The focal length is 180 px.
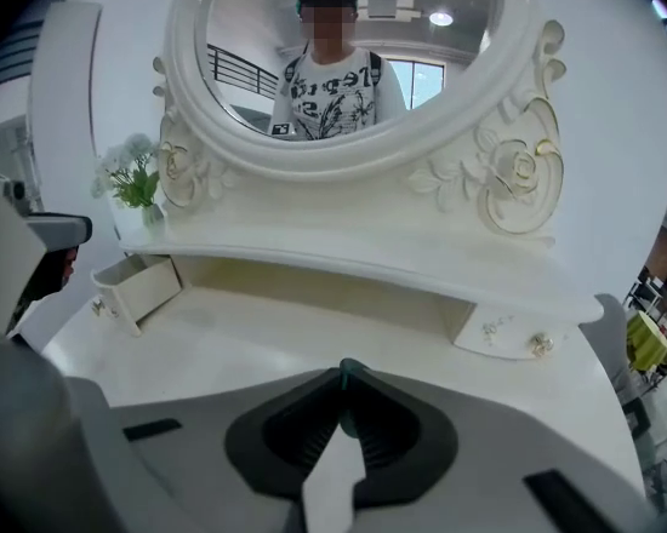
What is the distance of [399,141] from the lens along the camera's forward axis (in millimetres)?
172

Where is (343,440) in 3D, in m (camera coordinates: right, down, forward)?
(0.006, 0.141, 0.112)

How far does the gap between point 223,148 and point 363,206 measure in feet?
0.71

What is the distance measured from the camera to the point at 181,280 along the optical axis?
253 mm

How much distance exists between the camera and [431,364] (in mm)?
157

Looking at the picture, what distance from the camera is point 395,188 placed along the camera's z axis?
0.21 meters

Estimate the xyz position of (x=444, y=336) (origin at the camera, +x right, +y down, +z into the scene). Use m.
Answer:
(0.130, 0.081, 0.183)

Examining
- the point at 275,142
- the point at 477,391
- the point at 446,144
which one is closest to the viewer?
the point at 477,391

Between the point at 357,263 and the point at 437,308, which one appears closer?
the point at 357,263

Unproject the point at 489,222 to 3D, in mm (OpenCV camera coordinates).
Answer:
(197, -60, 186)

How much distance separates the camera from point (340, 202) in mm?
235

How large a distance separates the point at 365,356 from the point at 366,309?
0.220 ft

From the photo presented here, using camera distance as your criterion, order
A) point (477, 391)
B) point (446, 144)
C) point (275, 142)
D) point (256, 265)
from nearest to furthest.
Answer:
1. point (477, 391)
2. point (446, 144)
3. point (275, 142)
4. point (256, 265)

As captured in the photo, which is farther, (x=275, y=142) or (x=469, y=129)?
(x=275, y=142)

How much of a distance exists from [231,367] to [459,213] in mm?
313

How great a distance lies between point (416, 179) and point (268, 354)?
25.6cm

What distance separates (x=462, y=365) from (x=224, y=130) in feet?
1.36

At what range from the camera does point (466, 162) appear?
16.6cm

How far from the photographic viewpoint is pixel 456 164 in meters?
0.17

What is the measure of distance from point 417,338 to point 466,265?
0.313 feet

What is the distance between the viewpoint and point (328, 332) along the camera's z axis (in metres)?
0.20

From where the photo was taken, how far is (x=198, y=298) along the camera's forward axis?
242 millimetres

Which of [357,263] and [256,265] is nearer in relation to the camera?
[357,263]
